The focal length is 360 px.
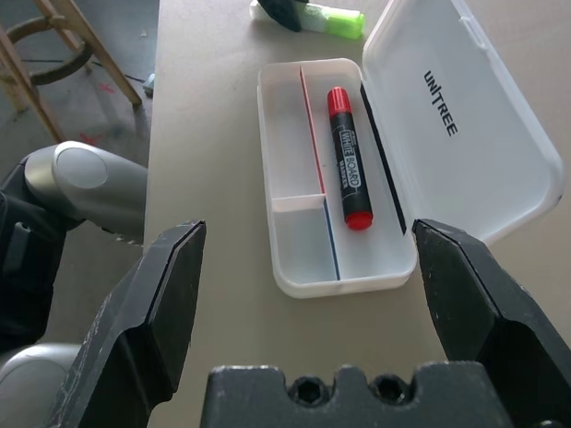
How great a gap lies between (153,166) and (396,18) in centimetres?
21.2

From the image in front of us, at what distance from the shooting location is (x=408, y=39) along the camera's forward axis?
254 millimetres

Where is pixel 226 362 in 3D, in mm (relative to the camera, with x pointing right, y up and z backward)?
(-33, -83, -202)

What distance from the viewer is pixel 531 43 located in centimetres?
33.7

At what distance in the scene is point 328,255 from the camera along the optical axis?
226 millimetres

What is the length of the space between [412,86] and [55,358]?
1.244ft

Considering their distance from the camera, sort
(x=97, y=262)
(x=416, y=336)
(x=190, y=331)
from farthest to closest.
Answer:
1. (x=97, y=262)
2. (x=416, y=336)
3. (x=190, y=331)

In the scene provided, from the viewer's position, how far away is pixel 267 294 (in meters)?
0.222

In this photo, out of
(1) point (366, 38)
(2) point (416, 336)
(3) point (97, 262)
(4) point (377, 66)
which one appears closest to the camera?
(2) point (416, 336)

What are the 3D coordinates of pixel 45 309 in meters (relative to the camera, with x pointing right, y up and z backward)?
(-0.240, -0.096, -0.359)

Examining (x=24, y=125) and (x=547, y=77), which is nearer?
(x=547, y=77)

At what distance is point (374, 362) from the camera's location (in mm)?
201

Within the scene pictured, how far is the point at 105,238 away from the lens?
1.138 metres

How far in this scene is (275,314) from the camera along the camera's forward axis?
216 millimetres

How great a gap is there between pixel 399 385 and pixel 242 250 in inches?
7.17

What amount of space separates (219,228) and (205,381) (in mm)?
95

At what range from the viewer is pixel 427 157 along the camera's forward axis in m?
0.223

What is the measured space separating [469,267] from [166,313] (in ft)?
0.247

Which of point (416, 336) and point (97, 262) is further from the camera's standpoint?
point (97, 262)

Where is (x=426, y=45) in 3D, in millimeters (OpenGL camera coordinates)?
(92, 110, -235)

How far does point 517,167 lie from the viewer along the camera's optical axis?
0.163 meters

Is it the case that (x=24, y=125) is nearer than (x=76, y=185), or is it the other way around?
(x=76, y=185)

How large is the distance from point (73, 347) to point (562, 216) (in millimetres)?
430
